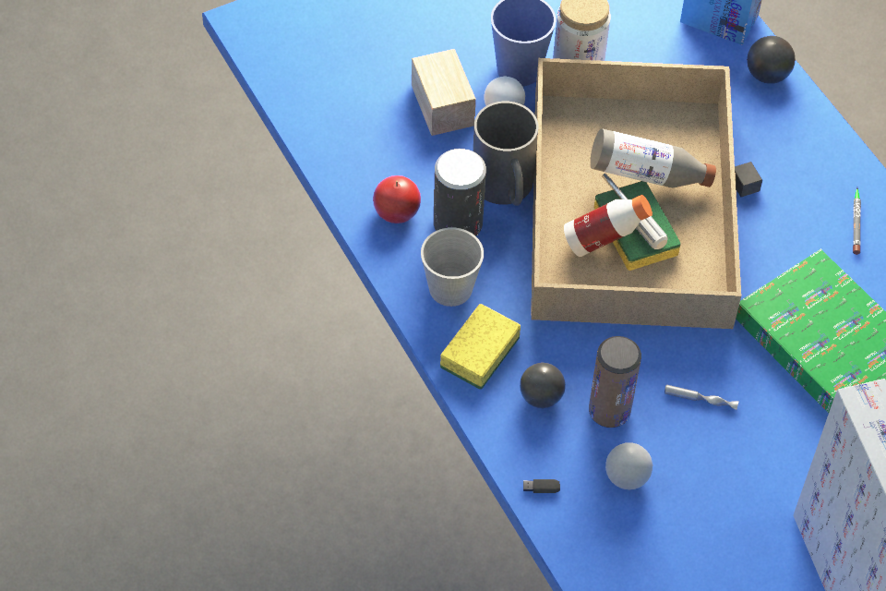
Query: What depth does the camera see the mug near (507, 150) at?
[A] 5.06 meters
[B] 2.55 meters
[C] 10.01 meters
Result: B
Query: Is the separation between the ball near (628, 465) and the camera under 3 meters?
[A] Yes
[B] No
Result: A
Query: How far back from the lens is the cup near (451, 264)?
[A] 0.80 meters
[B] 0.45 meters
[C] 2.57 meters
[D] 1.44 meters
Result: C
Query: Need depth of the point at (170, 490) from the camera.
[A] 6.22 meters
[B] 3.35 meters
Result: B
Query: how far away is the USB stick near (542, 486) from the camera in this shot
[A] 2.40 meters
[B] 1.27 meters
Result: A
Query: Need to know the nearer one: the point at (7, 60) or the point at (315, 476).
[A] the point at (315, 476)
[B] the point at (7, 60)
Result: A
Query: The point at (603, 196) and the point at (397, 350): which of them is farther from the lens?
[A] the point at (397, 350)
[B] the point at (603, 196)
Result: A
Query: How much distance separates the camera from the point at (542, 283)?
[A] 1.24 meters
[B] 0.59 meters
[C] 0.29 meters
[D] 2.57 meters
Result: D
